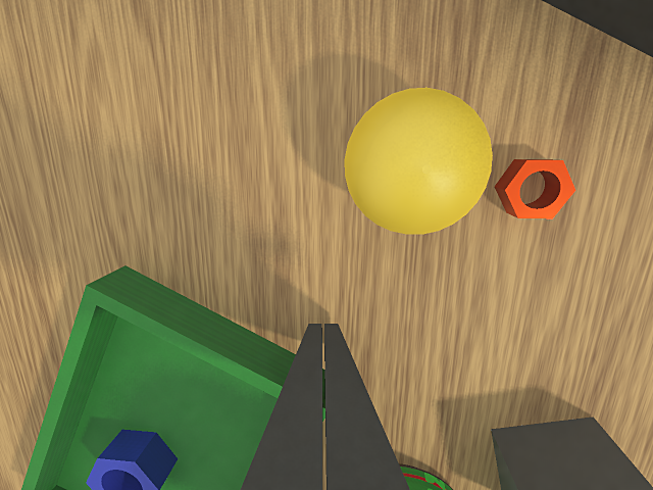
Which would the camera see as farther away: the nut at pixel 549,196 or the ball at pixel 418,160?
nut

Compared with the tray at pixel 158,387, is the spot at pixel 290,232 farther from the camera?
nope

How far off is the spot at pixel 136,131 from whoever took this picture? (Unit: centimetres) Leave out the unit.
13.1

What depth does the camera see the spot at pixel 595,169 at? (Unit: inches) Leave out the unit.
4.6

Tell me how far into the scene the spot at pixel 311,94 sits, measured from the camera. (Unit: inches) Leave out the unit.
4.8

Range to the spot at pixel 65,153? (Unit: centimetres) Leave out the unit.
13.7

